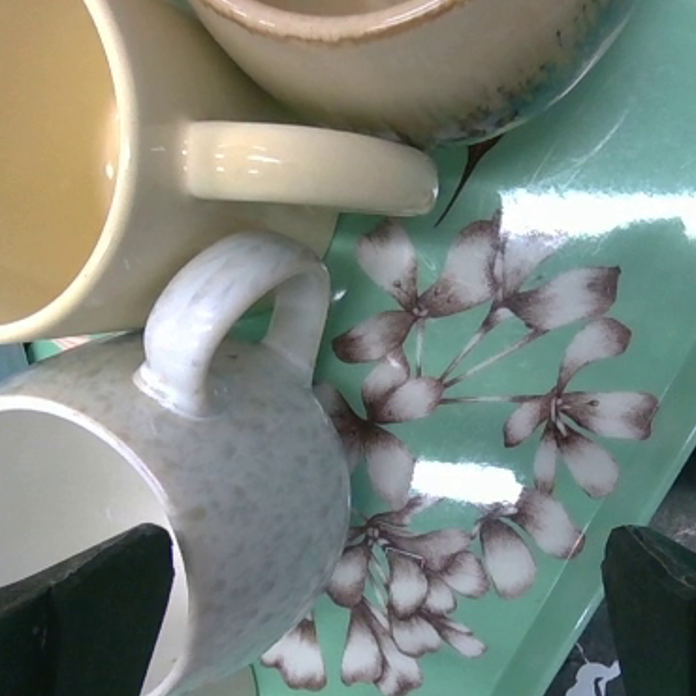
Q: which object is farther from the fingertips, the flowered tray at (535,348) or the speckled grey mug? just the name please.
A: the flowered tray
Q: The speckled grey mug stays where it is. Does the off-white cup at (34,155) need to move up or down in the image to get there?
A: down
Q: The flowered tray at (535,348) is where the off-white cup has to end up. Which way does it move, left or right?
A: right
